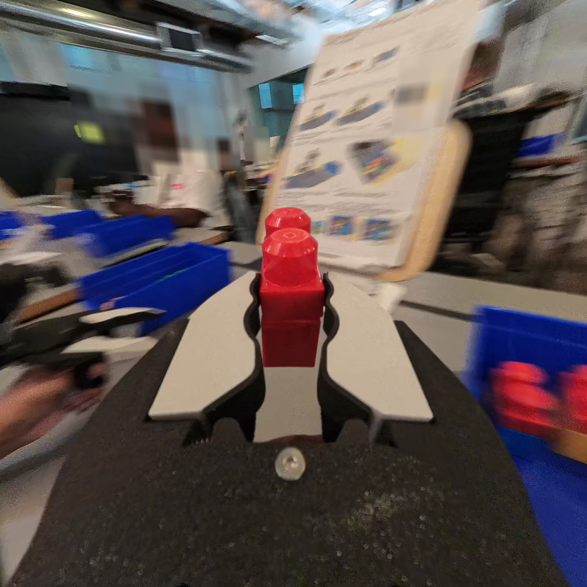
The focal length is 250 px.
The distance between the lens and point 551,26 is 10 feet.
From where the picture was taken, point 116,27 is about 11 feet away.
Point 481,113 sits 5 feet from the camera.
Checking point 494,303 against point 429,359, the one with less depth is point 429,359.
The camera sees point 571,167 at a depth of 5 feet.
